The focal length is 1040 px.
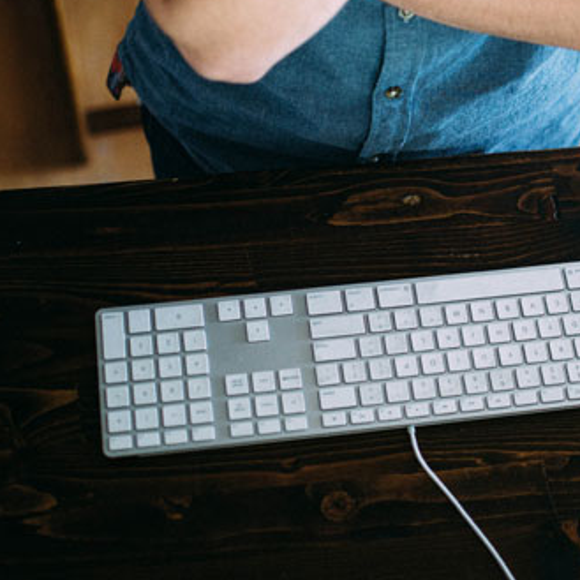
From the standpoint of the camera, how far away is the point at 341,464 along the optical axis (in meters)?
0.82

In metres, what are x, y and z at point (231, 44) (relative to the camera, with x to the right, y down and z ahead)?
(-0.04, -0.17, 0.72)

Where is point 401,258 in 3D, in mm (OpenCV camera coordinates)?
(94, -27, 879)

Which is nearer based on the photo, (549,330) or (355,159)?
(549,330)

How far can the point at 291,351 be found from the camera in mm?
832

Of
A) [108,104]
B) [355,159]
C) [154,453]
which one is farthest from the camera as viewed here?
[108,104]

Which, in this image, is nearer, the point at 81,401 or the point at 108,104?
the point at 81,401

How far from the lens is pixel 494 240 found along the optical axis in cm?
89

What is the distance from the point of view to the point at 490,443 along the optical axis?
83 centimetres

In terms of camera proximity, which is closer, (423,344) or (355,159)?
(423,344)

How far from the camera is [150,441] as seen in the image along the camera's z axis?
0.80 m

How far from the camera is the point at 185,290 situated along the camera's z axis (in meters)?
0.86

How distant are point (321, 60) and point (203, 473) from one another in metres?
0.36

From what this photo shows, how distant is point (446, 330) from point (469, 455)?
3.9 inches

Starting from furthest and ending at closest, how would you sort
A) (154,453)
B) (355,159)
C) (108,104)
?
(108,104), (355,159), (154,453)

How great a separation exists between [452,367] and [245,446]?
173 mm

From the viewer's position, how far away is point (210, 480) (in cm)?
81

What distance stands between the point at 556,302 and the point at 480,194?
0.12 m

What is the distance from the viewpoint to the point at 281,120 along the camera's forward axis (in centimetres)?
97

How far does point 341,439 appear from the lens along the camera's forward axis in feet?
2.71

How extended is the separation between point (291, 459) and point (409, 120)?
0.34 m

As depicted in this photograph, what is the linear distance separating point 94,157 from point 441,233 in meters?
1.08

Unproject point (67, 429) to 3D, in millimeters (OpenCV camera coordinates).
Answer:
(-169, 106, 817)
